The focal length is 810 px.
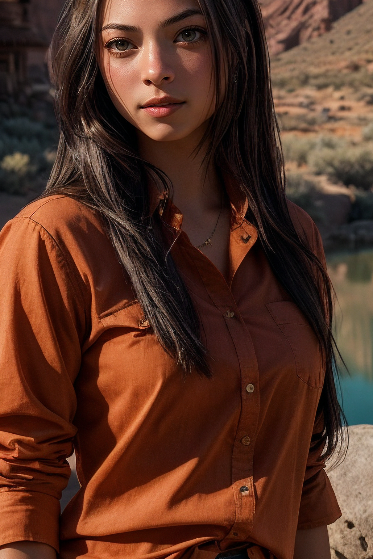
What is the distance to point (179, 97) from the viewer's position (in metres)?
1.62

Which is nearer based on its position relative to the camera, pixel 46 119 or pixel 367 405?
pixel 367 405

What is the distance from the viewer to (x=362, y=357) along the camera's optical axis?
8712mm

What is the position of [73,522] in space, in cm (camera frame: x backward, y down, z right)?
(-152, 45, -21)

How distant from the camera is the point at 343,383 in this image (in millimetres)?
7786

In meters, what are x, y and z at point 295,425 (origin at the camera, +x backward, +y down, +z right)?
(-1.67, 0.30, 0.22)

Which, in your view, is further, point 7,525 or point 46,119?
point 46,119

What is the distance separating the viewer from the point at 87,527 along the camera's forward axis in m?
1.49

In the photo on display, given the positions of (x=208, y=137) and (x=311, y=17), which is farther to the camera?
(x=311, y=17)

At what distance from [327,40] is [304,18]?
9577mm

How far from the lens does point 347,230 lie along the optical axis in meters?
15.4

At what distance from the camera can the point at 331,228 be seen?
15694 mm

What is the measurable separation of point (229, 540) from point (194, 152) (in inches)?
32.8

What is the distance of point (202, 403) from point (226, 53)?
719 mm

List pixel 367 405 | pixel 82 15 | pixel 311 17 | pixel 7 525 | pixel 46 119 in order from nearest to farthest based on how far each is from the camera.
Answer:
pixel 7 525 → pixel 82 15 → pixel 367 405 → pixel 46 119 → pixel 311 17

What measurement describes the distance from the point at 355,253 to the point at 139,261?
42.5ft

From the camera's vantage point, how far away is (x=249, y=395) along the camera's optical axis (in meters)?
1.53

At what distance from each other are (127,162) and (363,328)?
8.29 m

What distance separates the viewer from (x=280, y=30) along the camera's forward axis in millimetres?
78486

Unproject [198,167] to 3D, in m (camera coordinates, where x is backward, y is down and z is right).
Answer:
(-1.85, -0.26, 0.03)

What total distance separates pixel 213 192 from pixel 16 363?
0.70 metres

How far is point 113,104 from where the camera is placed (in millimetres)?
1748

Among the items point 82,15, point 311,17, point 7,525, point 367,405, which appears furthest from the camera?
point 311,17
